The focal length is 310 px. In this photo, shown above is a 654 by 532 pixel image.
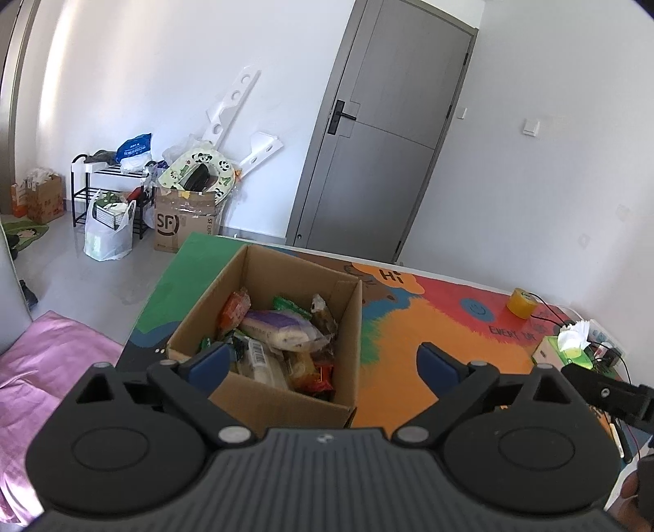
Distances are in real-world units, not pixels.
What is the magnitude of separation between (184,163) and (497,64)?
6.234ft

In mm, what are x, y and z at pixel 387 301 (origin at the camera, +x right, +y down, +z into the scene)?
(116, 53, 552)

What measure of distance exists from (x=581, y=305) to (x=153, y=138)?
2393 millimetres

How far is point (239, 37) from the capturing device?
4.495 ft

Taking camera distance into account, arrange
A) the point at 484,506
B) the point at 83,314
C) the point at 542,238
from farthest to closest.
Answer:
the point at 83,314, the point at 542,238, the point at 484,506

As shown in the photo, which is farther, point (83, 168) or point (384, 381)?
point (83, 168)

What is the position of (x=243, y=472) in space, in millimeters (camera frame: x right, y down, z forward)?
(-15, 37, 46)

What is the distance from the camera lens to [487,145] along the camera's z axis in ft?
4.570

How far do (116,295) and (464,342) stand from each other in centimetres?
152.9

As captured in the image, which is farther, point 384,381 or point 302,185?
point 302,185

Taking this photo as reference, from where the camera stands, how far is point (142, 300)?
132.7 centimetres

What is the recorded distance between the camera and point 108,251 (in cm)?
144.2

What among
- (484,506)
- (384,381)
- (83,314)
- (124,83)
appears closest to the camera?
(484,506)

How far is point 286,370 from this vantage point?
0.929 feet

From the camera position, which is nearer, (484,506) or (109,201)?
(484,506)

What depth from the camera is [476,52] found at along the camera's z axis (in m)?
1.461

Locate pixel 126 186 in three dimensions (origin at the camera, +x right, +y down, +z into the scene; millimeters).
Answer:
(-1306, -568, 1642)

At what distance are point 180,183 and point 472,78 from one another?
193.9 cm

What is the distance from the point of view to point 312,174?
1.910 m

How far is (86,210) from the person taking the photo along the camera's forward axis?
1673mm

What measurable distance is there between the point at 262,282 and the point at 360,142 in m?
1.708

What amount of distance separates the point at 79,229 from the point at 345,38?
2.185m

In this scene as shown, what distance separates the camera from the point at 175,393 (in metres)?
0.073
